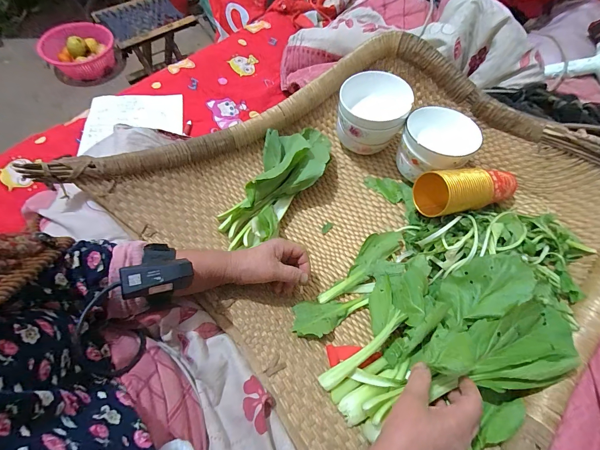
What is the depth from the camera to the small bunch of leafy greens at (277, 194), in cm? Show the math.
Edges: (309, 127), (238, 249)
Actual size across the view ≈ 24.3 cm
Size in the image = sqrt((309 - 238)^2 + (249 - 127)^2) = 141 px
Focal length ≈ 290 px
Depth = focal length * actual size / size in the image = 290 * 24.3 / 141 = 50.0 cm
